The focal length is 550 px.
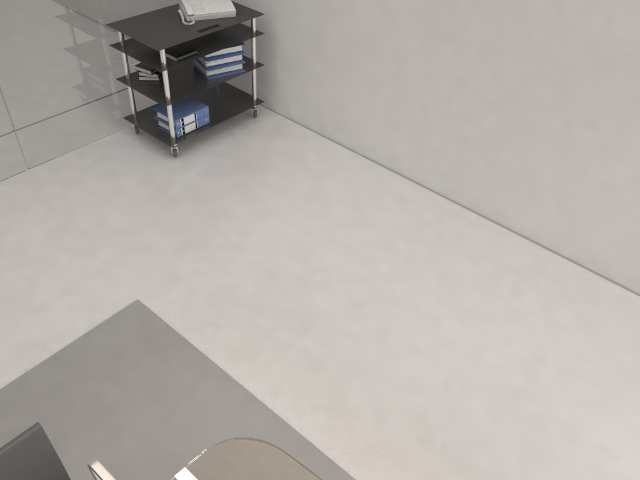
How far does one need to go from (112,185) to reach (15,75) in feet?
2.95

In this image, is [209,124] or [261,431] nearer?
[261,431]

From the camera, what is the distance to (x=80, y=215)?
3.62m

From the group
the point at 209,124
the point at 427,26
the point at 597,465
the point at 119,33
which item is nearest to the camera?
the point at 597,465

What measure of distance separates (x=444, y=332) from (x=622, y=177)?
1342 mm

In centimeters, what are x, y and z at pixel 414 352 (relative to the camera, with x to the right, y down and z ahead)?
(51, 61, 298)

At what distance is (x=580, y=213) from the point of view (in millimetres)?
3419

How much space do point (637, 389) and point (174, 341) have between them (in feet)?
8.03

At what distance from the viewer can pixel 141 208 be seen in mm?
3713

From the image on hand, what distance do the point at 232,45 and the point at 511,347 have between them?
280 cm

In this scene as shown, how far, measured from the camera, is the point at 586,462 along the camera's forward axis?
2585 millimetres

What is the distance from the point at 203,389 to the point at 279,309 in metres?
0.64

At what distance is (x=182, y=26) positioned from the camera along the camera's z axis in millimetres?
3863

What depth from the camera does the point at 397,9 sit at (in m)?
3.55

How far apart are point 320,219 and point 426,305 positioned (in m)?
0.96

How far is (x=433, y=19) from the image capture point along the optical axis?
342cm

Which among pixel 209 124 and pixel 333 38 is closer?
pixel 333 38

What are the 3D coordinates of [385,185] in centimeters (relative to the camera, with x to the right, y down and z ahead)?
(48, -40, 410)

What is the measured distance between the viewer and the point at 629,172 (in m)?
3.11

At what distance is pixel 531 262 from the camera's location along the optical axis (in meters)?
3.58

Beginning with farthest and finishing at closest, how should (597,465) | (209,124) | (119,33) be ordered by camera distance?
(209,124)
(119,33)
(597,465)

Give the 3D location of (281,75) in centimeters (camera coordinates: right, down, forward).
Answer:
(-31, -134, 452)

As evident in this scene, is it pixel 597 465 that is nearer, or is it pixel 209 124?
pixel 597 465
